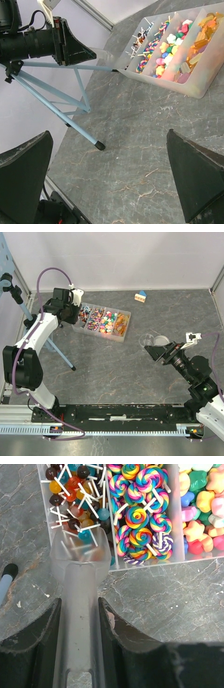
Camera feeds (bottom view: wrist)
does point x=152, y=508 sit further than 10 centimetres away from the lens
yep
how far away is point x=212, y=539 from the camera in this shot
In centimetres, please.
The depth is 25.5 centimetres.
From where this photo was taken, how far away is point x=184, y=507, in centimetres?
It's about 24.3 centimetres away.
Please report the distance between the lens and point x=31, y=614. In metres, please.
Its depth is about 0.293 metres.
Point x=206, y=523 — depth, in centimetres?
Maybe 26.0 centimetres.
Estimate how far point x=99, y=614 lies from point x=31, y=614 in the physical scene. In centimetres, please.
Straight line: 21.5 centimetres.
